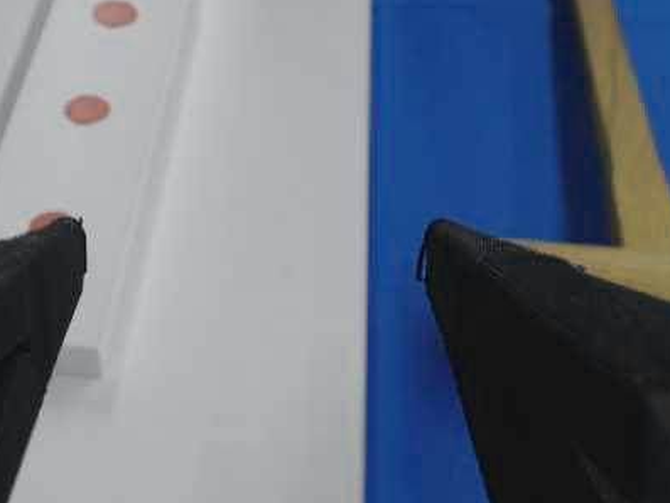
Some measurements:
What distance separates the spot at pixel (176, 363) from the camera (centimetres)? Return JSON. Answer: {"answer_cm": 36.4}
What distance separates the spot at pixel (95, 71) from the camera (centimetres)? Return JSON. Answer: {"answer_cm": 43.3}
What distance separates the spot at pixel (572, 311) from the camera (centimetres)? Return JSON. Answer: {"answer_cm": 11.8}
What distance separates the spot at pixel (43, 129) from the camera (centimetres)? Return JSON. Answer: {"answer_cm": 40.8}
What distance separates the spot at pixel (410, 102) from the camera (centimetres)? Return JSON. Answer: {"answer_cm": 46.4}
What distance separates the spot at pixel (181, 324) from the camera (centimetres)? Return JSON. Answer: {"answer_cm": 37.5}
